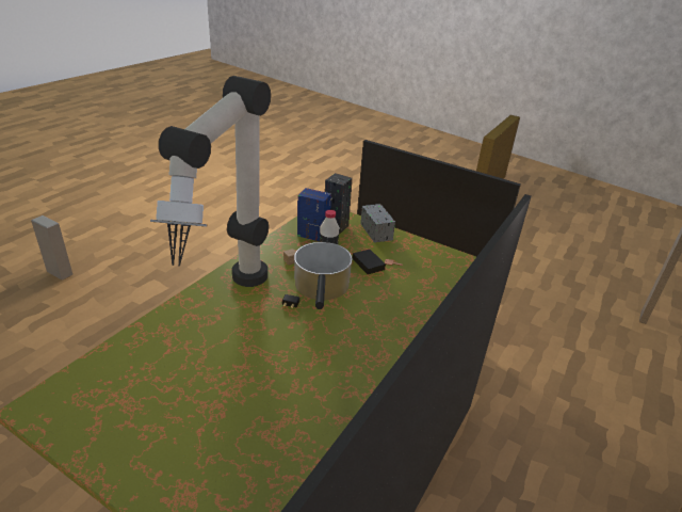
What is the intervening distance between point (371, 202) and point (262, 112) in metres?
1.070

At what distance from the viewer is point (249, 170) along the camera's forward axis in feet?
4.548

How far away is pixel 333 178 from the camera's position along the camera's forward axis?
1774 mm

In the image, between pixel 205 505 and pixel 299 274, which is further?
pixel 299 274

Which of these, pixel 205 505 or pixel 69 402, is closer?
pixel 205 505

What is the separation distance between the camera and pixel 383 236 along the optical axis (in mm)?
1807

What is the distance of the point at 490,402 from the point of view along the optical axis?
2144mm

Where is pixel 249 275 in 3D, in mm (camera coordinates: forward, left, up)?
(1550, 269, -58)

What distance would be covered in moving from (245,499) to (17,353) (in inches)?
66.87

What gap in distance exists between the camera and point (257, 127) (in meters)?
1.342

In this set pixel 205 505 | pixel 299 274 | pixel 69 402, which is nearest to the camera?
pixel 205 505

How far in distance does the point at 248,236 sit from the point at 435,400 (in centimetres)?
67.0

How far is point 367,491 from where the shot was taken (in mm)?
1032

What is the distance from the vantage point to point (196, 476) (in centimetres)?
104.3

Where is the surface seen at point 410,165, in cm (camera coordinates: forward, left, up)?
(213.9, -28.7, 37.1)

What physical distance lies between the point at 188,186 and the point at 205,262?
1.672 meters

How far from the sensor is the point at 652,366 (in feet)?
7.793

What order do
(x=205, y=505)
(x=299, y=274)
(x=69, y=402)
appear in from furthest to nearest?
(x=299, y=274), (x=69, y=402), (x=205, y=505)

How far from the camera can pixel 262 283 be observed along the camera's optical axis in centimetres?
157.4

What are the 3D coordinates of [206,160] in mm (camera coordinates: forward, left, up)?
(1267, 325, 230)

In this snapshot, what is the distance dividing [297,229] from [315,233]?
6.7 centimetres

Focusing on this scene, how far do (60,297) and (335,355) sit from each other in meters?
1.804
